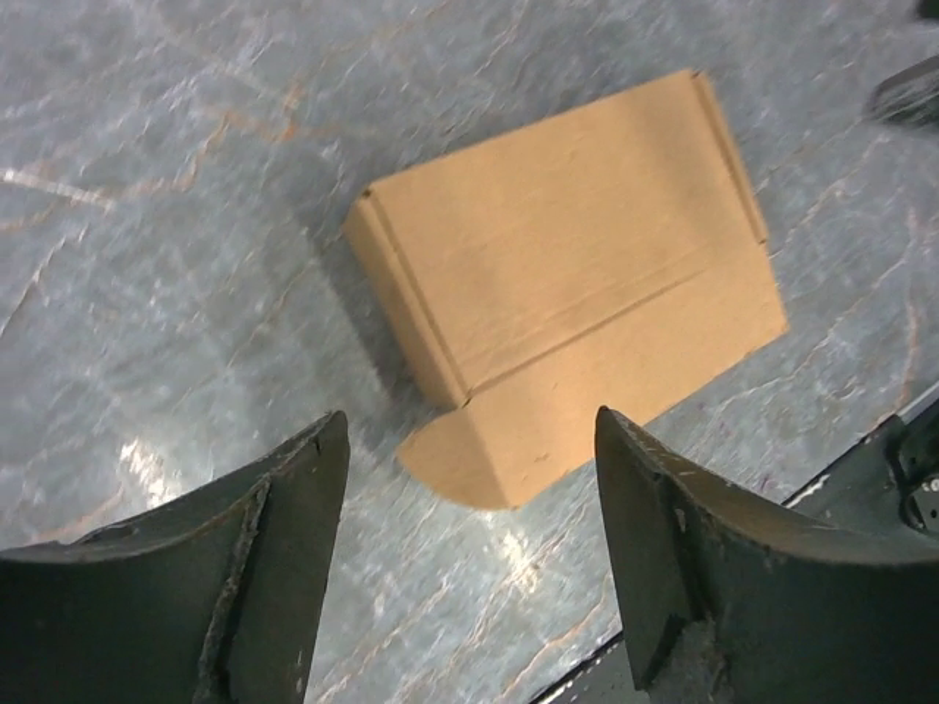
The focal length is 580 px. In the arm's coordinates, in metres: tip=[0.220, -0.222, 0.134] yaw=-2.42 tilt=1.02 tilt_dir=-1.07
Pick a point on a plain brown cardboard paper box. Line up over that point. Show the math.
Plain brown cardboard paper box: at (568, 267)
Spot straight below the gripper: (381, 423)
Error right in the picture ≈ 0.069 m
Error up in the picture ≈ 0.066 m
Picture right, in the arm's axes = (cos(yaw), sin(yaw)) = (cos(-2.42), sin(-2.42)) = (-0.751, -0.661)
Picture up, in the arm's axes = (-sin(yaw), cos(yaw)) = (0.661, -0.751)
Move = error right · picture right + error up · picture up = 0.069 · (-0.751, -0.661) + 0.066 · (0.661, -0.751) = (-0.008, -0.095) m
New position = tip + move = (0.220, -0.222) + (-0.008, -0.095) = (0.212, -0.317) m
Distance to move = √((-0.008)² + (-0.095)²) = 0.095 m
Already lined up (within 0.02 m)? 0.095 ≥ 0.02, so no
